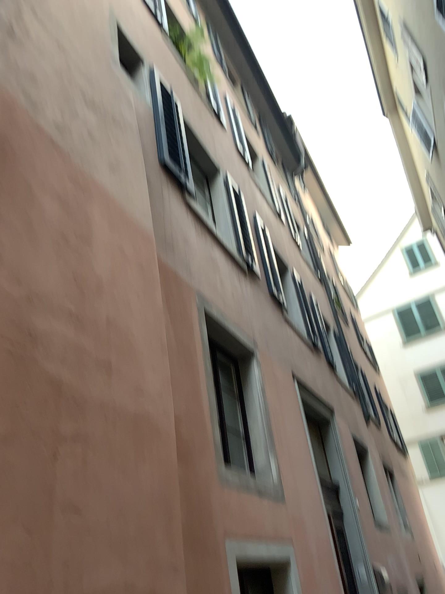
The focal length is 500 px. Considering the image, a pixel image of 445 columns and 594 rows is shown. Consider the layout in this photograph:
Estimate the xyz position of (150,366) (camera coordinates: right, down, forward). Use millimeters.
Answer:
(-383, 374, 2623)

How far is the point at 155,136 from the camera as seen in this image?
4.29m

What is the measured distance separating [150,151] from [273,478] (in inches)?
115

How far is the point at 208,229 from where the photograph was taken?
4.86 metres

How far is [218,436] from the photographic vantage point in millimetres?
3707

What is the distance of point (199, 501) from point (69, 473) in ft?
4.24

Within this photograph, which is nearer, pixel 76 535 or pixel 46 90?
pixel 76 535

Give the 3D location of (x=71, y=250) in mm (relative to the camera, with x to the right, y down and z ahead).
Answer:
(-712, -211, 2338)

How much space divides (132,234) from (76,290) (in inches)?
34.4

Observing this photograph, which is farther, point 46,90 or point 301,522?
point 301,522

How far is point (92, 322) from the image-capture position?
89.9 inches

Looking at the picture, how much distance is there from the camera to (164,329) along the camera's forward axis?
10.0ft

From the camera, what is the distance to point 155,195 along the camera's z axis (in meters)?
3.81

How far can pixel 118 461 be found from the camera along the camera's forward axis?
2.09 meters

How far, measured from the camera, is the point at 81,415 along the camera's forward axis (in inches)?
77.9

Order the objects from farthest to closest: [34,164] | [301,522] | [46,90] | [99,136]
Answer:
[301,522], [99,136], [46,90], [34,164]

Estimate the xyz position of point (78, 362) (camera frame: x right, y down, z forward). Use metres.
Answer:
(-0.61, 0.28, 2.09)

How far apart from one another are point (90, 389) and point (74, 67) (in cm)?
219

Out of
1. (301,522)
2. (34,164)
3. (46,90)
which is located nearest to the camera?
(34,164)

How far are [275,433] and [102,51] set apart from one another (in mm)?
3566

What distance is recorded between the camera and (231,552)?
3.19 meters

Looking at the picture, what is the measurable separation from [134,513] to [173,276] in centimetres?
188

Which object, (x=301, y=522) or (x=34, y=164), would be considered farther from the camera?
(x=301, y=522)
